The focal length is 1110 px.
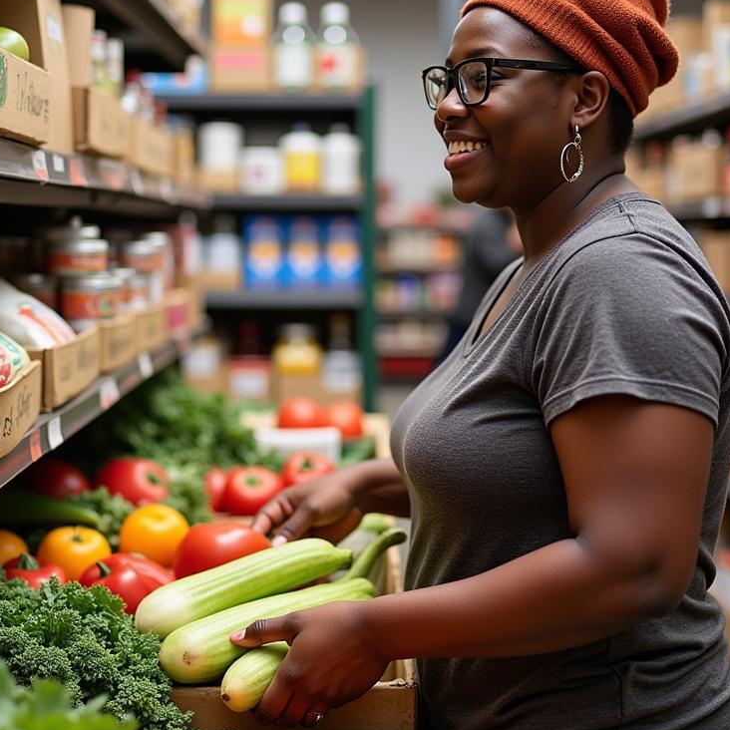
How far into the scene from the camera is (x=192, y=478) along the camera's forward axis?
9.90 ft

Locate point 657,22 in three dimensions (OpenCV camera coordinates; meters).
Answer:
(0.43, -0.50, 1.65)

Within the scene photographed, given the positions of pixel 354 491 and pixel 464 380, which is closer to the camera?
pixel 464 380

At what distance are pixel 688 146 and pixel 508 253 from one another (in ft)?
3.65

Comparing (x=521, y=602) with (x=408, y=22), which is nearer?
(x=521, y=602)

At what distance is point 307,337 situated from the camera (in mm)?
6019

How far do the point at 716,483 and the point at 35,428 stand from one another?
1101mm

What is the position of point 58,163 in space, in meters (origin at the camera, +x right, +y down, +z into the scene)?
(-0.57, -0.37, 2.06)

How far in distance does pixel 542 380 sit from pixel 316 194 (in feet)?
14.9

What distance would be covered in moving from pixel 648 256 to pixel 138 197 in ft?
6.38

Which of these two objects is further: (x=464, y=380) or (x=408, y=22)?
(x=408, y=22)

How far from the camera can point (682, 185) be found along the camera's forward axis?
17.0 feet

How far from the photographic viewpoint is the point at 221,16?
5845 millimetres

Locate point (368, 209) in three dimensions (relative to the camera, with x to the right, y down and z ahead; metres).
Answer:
(0.02, -0.82, 5.91)

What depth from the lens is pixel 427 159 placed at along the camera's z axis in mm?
13560

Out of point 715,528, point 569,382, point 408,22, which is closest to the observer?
point 569,382

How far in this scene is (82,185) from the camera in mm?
2232

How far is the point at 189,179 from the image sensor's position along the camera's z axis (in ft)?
12.8

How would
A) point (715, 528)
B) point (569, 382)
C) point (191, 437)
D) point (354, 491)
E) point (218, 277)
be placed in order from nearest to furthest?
point (569, 382) → point (715, 528) → point (354, 491) → point (191, 437) → point (218, 277)

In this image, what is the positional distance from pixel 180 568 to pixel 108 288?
2.42 ft

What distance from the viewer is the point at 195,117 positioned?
6324 millimetres

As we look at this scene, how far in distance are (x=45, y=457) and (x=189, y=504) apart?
0.39m

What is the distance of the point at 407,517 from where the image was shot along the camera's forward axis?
2.33 metres
